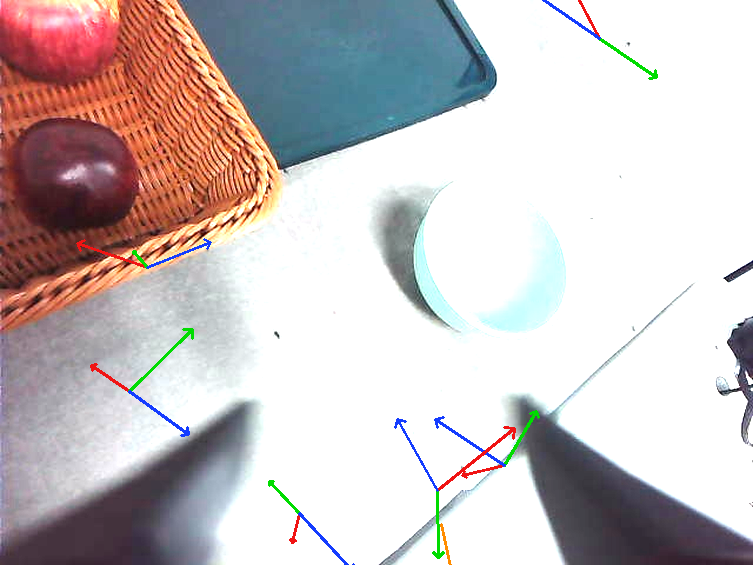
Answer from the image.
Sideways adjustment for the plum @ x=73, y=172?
left 15 cm

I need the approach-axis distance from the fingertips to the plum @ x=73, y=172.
16 cm

